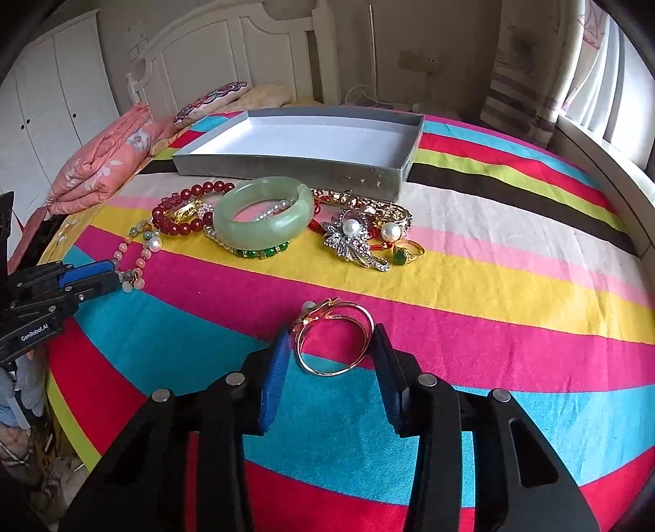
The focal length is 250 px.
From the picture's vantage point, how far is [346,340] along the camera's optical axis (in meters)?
0.13

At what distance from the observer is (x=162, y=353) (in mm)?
130

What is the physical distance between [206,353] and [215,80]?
144.1 centimetres

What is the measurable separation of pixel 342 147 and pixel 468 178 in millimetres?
145

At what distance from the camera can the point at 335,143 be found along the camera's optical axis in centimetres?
27.8

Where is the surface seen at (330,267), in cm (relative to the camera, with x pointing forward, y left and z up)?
(16.1, -0.1, 0.2)

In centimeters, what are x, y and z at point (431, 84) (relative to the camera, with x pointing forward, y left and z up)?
(76.8, -42.0, 76.4)

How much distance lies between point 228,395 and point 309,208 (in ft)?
0.44

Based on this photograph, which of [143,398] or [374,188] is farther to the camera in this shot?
[374,188]

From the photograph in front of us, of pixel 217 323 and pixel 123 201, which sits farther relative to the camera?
pixel 123 201

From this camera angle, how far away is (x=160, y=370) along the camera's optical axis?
0.12m

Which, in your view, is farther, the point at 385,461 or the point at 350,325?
the point at 350,325

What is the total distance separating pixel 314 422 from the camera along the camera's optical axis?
10.4 centimetres

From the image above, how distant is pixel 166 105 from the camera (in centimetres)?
112.5

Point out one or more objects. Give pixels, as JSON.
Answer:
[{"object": "gold bangle", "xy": [336, 343]}, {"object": "pink folded quilt", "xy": [107, 163]}, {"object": "jade bangle", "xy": [262, 213]}]

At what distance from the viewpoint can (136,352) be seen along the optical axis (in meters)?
0.13

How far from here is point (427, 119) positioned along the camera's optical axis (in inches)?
13.40

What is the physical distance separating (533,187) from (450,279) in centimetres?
20.0
